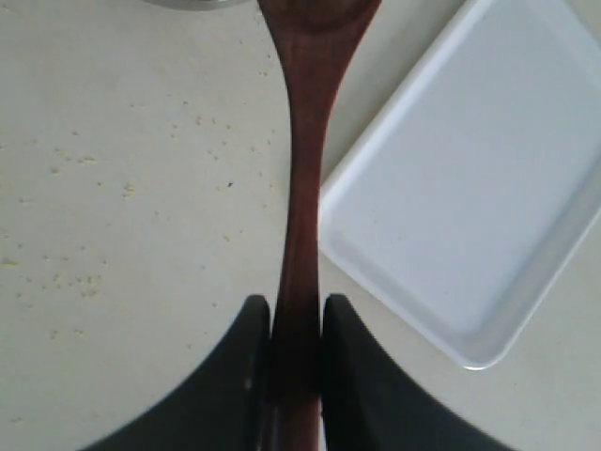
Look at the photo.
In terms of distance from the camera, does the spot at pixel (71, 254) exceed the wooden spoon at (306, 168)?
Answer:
Yes.
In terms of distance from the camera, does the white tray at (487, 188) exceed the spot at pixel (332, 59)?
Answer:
Yes.
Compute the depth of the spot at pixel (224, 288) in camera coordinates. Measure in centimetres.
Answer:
It's roughly 29.6 centimetres from the lens.
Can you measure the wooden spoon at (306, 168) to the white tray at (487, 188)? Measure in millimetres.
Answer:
About 279 millimetres apart.
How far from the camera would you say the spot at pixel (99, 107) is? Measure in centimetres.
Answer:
Close to 26.4 centimetres.
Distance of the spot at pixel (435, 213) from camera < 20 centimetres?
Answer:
No.
